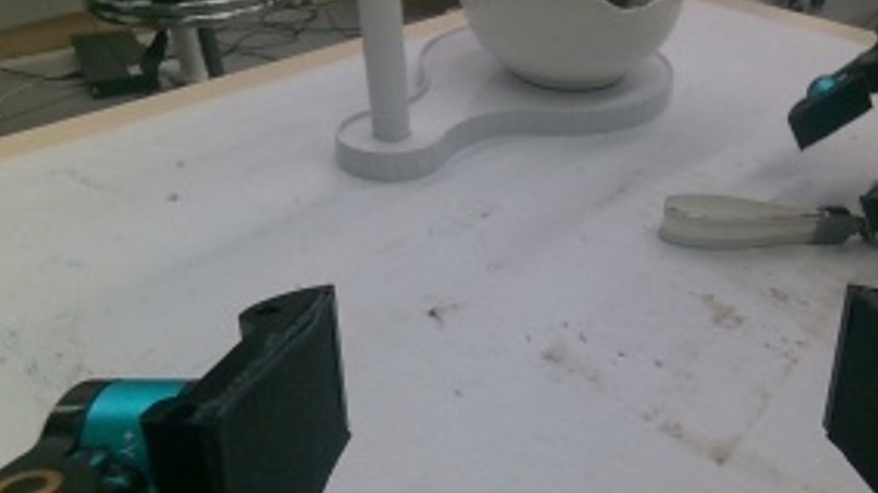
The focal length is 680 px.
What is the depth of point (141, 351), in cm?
24.3
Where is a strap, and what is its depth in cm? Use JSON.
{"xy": [736, 221], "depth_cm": 30.4}
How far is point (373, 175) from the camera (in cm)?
34.4
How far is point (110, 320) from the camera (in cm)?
25.5
